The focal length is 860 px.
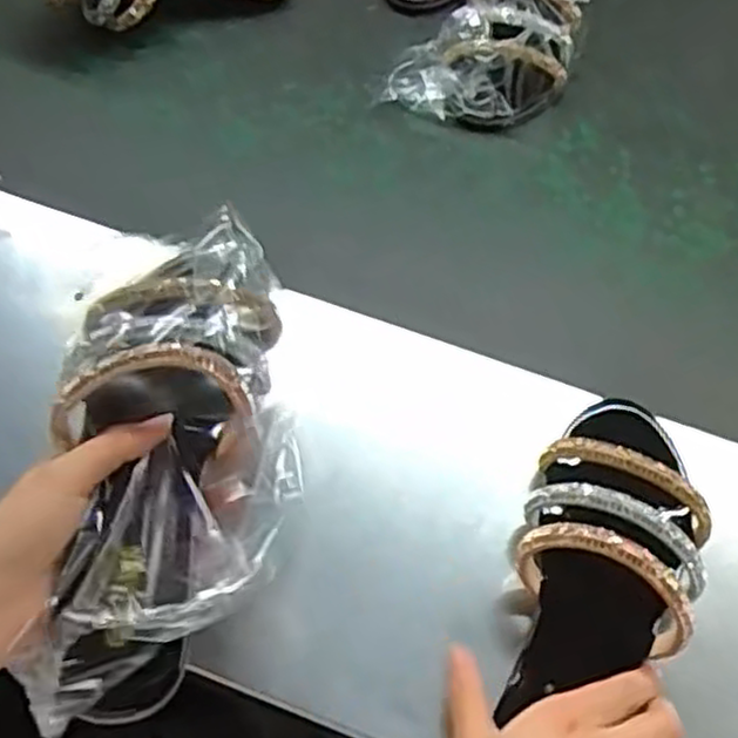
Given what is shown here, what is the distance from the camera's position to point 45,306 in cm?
58.7

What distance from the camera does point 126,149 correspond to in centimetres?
79.5

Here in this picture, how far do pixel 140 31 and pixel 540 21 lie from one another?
1.145ft

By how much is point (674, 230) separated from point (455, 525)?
0.305 m

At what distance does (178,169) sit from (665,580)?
1.877ft

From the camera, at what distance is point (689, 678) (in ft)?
1.503

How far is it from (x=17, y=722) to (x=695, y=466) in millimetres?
455

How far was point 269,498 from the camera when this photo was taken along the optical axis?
420 mm

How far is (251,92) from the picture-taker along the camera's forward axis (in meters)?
0.737

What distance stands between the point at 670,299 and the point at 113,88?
0.510 metres

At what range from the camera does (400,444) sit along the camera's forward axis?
0.551m

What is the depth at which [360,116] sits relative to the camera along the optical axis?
0.723 m

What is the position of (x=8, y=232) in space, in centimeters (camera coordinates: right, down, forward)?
(-24.9, -9.5, 61.2)

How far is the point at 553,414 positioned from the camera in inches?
21.09

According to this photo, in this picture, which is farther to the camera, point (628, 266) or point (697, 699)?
point (628, 266)

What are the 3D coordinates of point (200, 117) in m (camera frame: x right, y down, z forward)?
(-0.148, -0.221, 0.754)

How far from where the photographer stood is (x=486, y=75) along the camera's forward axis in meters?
0.686

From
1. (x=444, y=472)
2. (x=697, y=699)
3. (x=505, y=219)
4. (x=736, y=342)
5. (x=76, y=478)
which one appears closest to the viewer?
(x=76, y=478)

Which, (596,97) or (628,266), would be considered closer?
(628,266)

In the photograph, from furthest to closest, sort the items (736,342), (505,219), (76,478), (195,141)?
(195,141)
(505,219)
(736,342)
(76,478)

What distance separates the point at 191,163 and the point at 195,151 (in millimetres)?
12

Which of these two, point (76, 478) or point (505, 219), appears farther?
point (505, 219)

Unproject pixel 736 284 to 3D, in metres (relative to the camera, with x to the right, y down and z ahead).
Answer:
(0.276, -0.063, 0.623)
